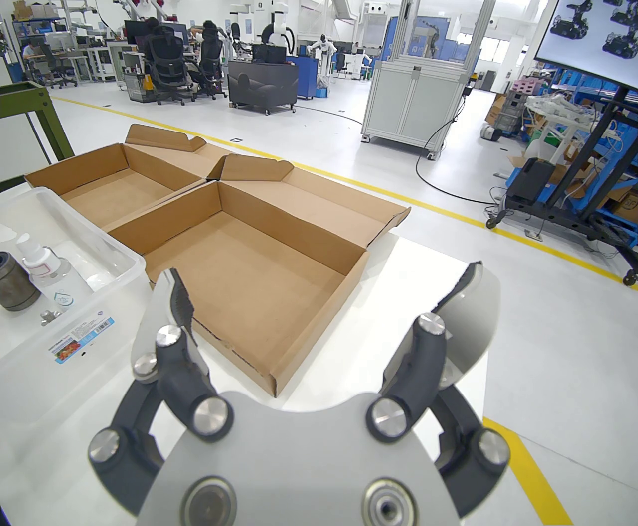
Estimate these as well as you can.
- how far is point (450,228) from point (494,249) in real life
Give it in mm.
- About 303 millimeters, straight-line.
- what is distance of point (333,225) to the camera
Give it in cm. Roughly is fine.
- Looks like 41 centimeters.
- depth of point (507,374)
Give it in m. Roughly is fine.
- The camera is 0.90 meters from point (507,374).
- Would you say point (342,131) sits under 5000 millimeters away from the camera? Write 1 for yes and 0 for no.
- 1
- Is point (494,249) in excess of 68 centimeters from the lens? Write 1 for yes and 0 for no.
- 1
